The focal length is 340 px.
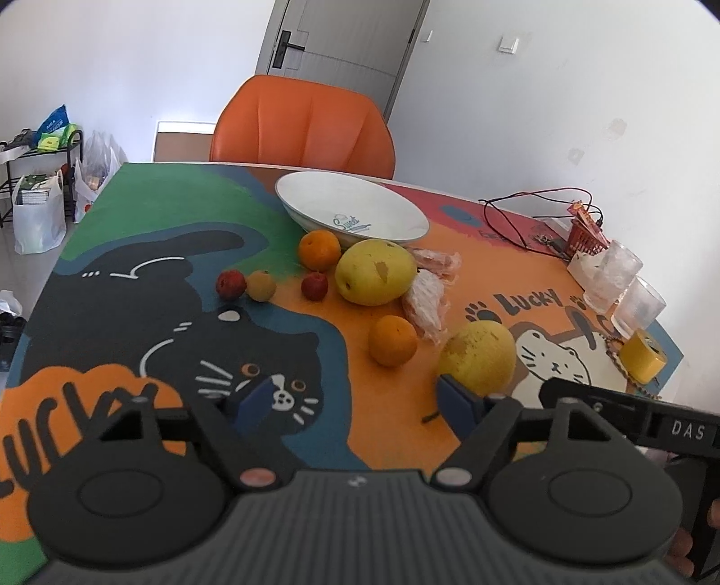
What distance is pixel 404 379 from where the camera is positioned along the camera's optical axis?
0.837 ft

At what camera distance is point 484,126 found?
1.228 meters

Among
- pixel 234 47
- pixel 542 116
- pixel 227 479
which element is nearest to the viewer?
pixel 227 479

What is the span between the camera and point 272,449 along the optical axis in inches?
7.05

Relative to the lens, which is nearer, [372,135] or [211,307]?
[211,307]

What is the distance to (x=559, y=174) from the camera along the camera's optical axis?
0.935 metres

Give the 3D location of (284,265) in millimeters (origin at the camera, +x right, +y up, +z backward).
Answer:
(-71, 35, -327)

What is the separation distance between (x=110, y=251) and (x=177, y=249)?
0.073 metres

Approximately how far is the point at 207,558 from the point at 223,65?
6.504 feet

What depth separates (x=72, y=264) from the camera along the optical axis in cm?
23.2

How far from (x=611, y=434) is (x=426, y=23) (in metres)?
2.226

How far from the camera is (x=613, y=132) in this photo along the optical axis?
0.715 meters

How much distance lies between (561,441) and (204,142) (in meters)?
1.916

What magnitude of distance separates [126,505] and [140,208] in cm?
40.0

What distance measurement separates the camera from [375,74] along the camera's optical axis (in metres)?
1.699

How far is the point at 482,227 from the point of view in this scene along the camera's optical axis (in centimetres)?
62.1

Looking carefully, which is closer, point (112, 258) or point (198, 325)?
point (198, 325)

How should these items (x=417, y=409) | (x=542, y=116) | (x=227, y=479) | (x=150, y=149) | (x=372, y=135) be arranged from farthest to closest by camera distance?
(x=150, y=149)
(x=542, y=116)
(x=372, y=135)
(x=417, y=409)
(x=227, y=479)

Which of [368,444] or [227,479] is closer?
[227,479]

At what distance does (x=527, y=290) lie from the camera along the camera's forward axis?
456mm

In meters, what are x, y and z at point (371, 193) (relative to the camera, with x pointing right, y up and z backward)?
(0.022, 0.160, -0.483)

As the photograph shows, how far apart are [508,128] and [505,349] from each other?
4.100ft

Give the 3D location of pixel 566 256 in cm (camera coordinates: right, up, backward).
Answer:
(50.7, 10.5, -68.6)
